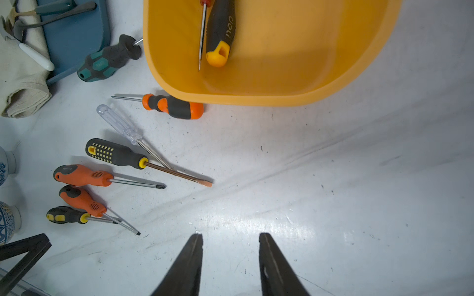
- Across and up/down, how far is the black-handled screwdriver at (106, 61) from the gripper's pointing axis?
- Left: 159 millimeters, then up: 86 millimeters
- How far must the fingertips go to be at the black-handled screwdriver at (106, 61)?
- 248 millimeters
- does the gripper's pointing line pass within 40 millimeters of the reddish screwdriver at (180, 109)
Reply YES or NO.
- NO
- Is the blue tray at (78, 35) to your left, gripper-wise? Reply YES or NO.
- YES
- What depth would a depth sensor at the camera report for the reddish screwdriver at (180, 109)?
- 176 millimeters
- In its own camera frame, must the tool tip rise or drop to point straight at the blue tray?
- Up
